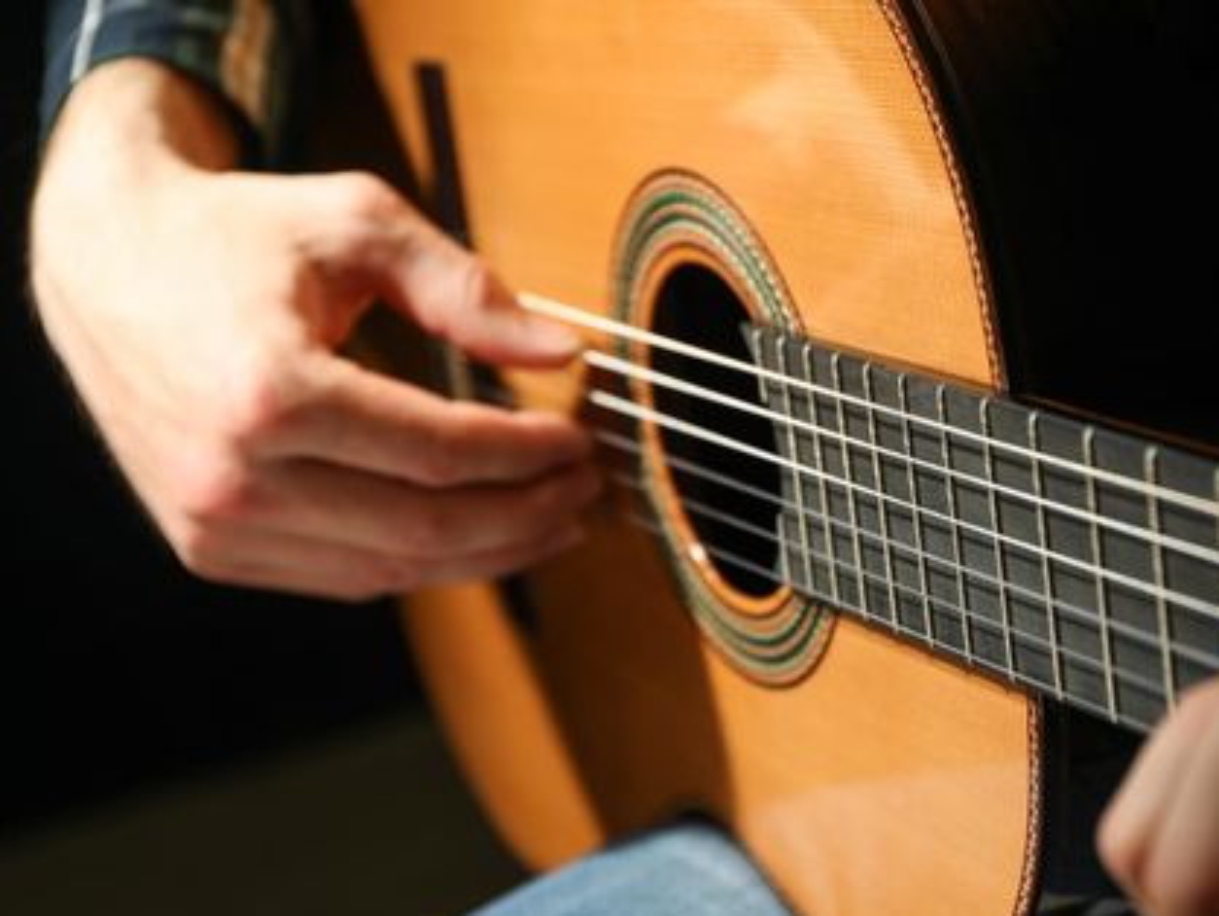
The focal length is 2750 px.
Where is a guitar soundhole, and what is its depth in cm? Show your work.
Position in the image: (704, 462)
Edges: (686, 266), (750, 593)
Span in pixels = sqrt((750 - 686)^2 + (593 - 266)^2) = 333 px
Physical span: about 8.3 cm
Distance from the camera = focal length * physical span / span in pixels = 2750 * 8.3 / 333 = 68.5 cm
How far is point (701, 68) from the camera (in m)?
0.64
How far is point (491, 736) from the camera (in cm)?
87.1
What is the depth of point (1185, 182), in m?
0.58
